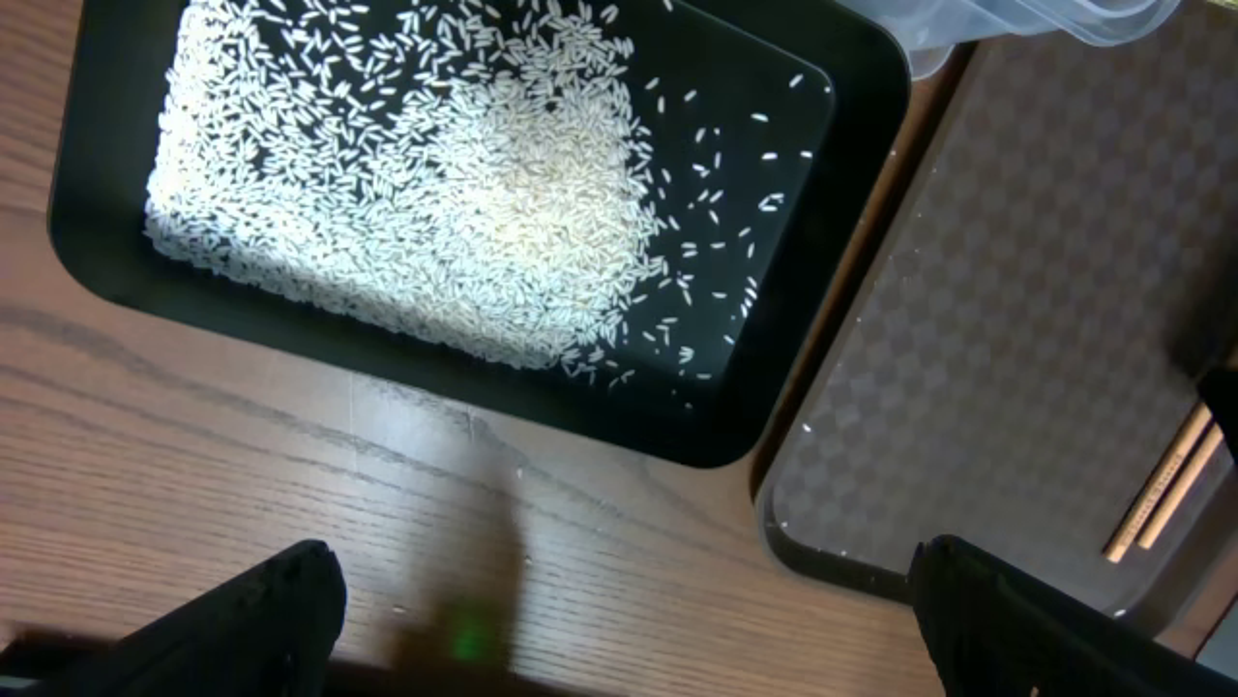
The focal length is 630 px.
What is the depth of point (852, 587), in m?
0.346
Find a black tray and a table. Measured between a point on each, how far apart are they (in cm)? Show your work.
Black tray: at (745, 419), depth ~ 28.9 cm
Table: at (291, 465), depth ~ 28.4 cm
Gap in the image plane ~ 20.8 cm
Depth gap = 28.9 - 28.4 = 0.5 cm
Straight-line distance = sqrt(gap in the image plane**2 + depth gap**2) = sqrt(20.8**2 + 0.5**2) = 20.8 cm
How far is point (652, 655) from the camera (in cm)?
34.7
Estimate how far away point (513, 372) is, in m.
0.283
